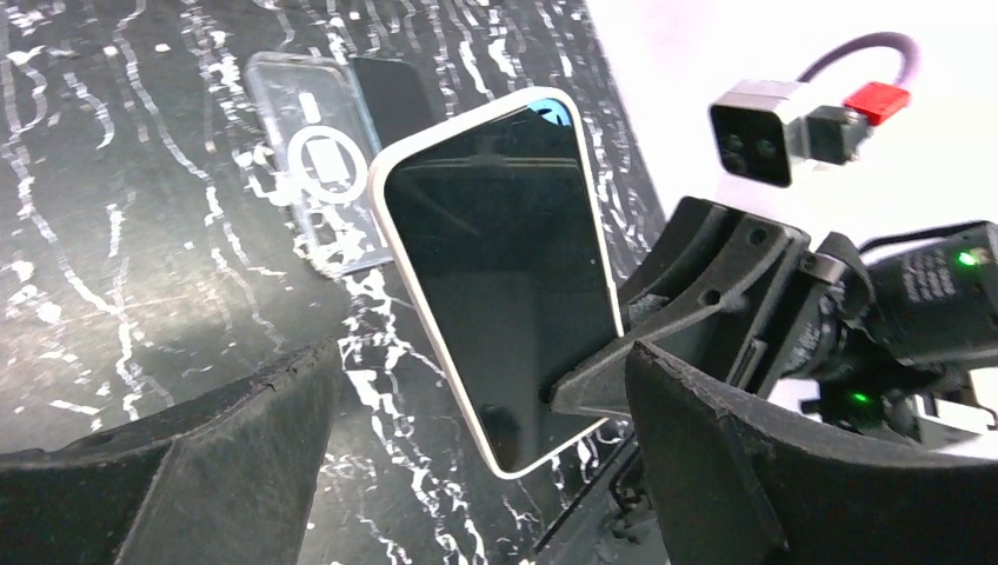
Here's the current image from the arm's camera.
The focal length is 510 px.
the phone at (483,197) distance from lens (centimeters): 16.3
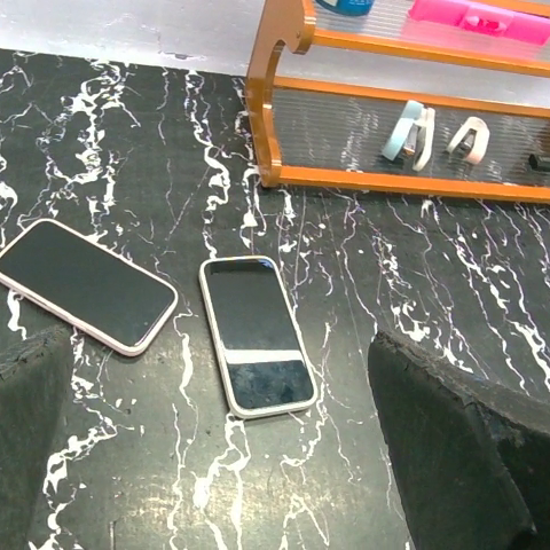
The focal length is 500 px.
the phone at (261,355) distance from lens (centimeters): 42.0
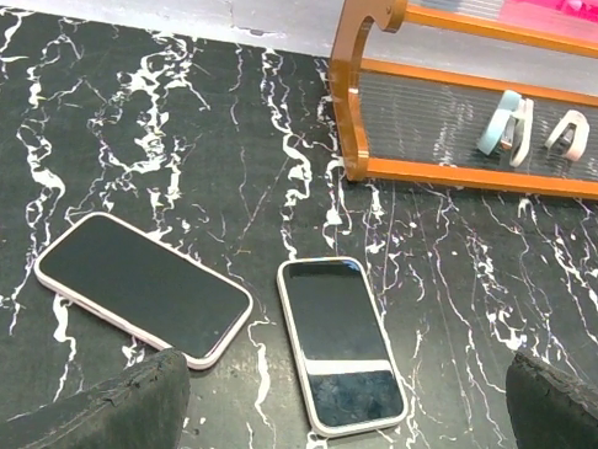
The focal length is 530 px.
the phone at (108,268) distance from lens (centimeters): 39.8
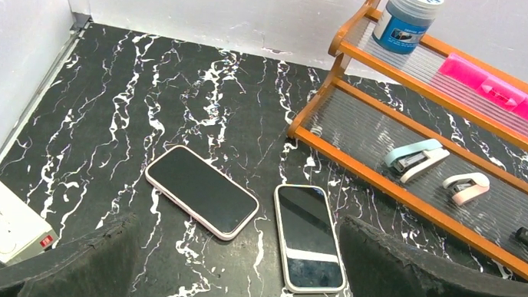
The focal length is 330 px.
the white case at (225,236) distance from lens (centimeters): 40.9
